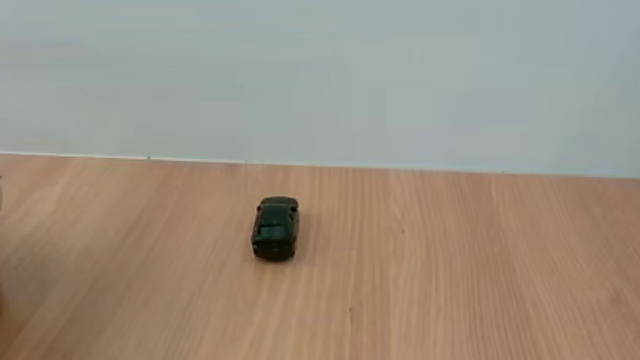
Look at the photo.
The real-world width of the car at (273, 226) is close to 3 centimeters.
Along the camera's viewing axis, the car at (273, 226) is 37 centimeters out.
